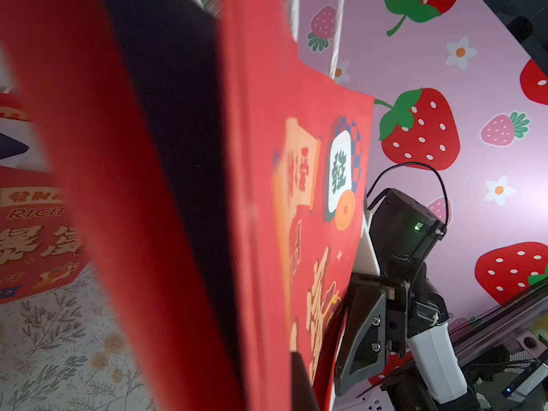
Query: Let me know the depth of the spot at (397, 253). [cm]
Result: I'd say 28.1 cm.
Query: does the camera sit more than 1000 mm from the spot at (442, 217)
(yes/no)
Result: No
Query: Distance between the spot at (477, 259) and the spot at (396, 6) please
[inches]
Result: Close to 21.9 in.
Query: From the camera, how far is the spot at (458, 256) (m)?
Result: Its depth is about 0.644 m.
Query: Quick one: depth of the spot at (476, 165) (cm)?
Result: It's roughly 60.1 cm from the lens.
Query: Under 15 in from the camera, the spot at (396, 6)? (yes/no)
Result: No
